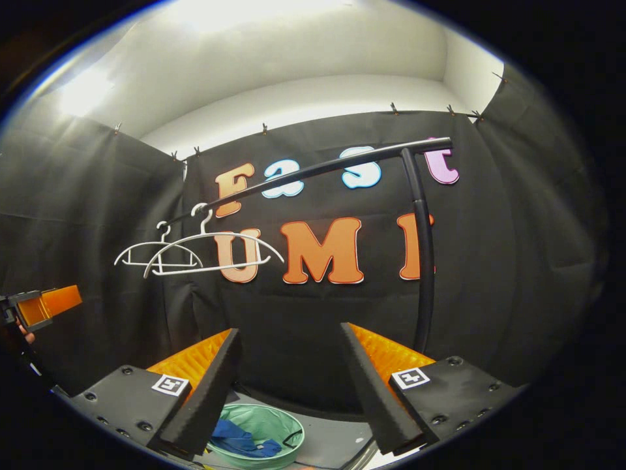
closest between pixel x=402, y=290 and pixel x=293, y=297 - pixel x=402, y=290
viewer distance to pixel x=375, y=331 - 756 mm
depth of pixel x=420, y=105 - 960 mm
